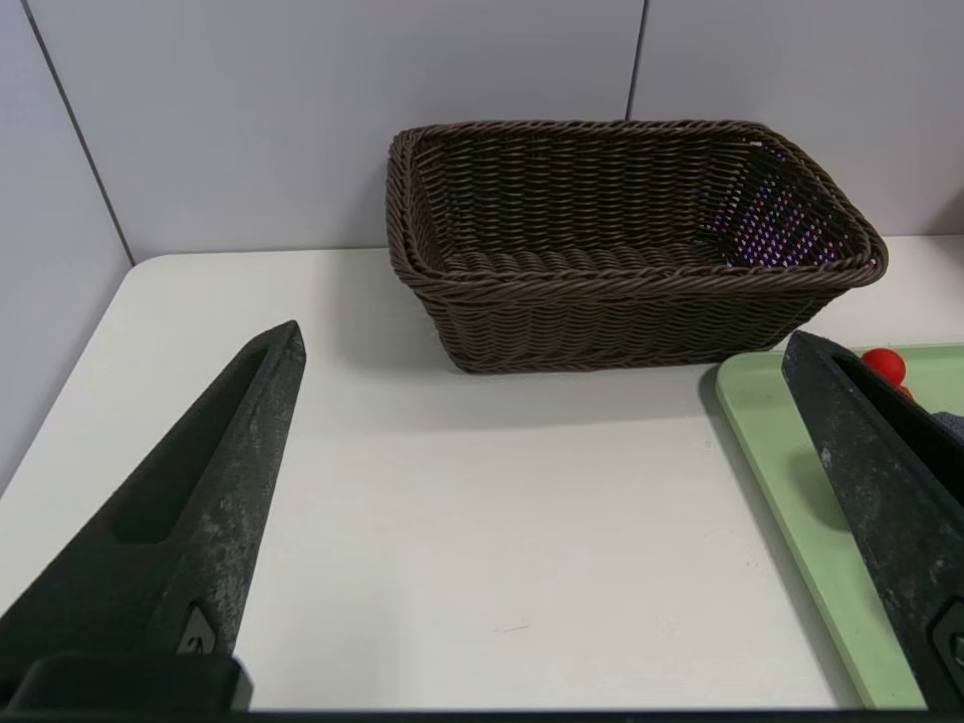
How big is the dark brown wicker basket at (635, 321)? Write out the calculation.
Physical span ≈ 29.5 cm
Edge pixels: (388, 250), (880, 235)
Apparent span = √((880 − 388)² + (250 − 235)²) = 492 px
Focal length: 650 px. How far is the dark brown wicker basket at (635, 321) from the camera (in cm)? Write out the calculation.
Depth = focal length × physical span / apparent span = 650 × 29.5 / 492 = 39.0 cm
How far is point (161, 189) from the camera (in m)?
0.497
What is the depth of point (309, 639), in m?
0.303
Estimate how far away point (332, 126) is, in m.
0.476
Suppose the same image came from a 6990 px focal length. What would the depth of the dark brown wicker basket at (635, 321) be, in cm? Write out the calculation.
Depth = focal length × physical span / apparent span = 6990 × 29.5 / 492 = 419.1 cm
